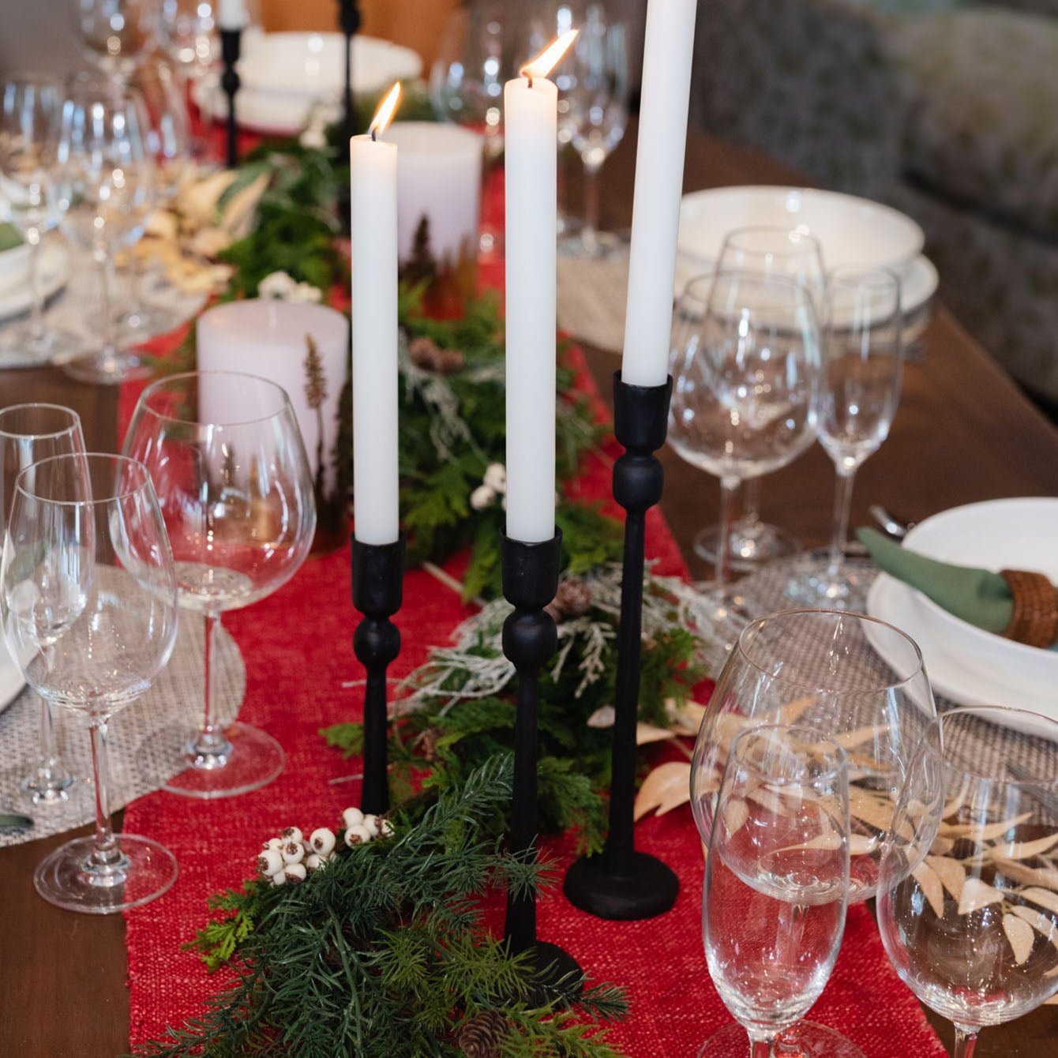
Q1. If you stretched a string from the green cloth napkin @ [945, 582] straight to the white bowl @ [800, 211], how long would it be? Reply in plain English.
A1. A straight line from the green cloth napkin @ [945, 582] to the white bowl @ [800, 211] would be 72.7 centimetres long.

Q2. 0.85 centimetres: is the tall white taper candle @ [375, 341] wider than that? Yes or no?
A2. yes

Q3. Of the two, the white bowl @ [800, 211] and the green cloth napkin @ [945, 582], which one is farther back? Reply in plain English.
A3. Checking the white bowl @ [800, 211] against the green cloth napkin @ [945, 582], the farther from the camera turns out to be the white bowl.

Q4. how long the tall white taper candle @ [375, 341] is? Reply in plain English.
A4. The longest visible dimension of the tall white taper candle @ [375, 341] is 18.6 centimetres.

Q5. How long is the black candlestick holder @ [635, 494] in actual size? Reply in plain English.
A5. The overall length of the black candlestick holder @ [635, 494] works out to 25.7 centimetres.

Q6. The clear wine glass @ [226, 537]: how long? Reply in plain English.
A6. In real life, the clear wine glass @ [226, 537] is about 22.2 centimetres long.

Q7. How long is the white bowl @ [800, 211] in actual size? Reply in plain English.
A7. The longest side of the white bowl @ [800, 211] is approximately 21.1 centimetres.

Q8. How far does the camera sit from the tall white taper candle @ [375, 341]? Reply in plain English.
A8. The distance from the camera to the tall white taper candle @ [375, 341] is 99.7 centimetres.

